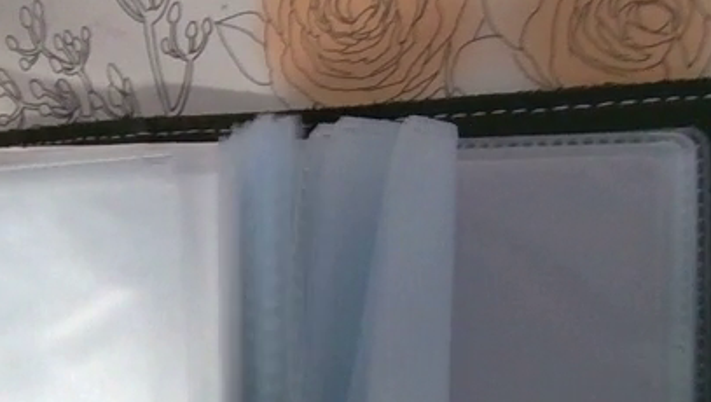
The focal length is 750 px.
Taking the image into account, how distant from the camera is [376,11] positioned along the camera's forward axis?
132mm

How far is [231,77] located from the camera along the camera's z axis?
14.1 centimetres

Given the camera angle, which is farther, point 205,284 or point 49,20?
point 49,20

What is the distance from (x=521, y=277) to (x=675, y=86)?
0.036 meters

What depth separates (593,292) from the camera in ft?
0.401

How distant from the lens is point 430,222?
126 mm

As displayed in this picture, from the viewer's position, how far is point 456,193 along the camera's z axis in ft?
0.418

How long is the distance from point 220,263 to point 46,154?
42mm

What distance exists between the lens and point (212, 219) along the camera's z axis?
0.404 ft

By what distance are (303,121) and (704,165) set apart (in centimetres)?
6.3

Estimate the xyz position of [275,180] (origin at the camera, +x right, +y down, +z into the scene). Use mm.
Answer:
(-14, -3, 126)

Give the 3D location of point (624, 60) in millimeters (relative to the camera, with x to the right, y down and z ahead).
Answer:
(39, -21, 121)

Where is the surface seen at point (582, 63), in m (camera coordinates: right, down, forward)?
(0.034, -0.021, 0.123)

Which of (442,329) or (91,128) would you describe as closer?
(442,329)

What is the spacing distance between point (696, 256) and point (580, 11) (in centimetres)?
4.0

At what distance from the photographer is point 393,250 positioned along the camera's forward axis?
126 mm

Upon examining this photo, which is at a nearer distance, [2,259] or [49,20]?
[2,259]

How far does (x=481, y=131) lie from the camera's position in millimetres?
127

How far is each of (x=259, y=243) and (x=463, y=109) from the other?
0.040 meters

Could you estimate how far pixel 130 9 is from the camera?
0.481 ft
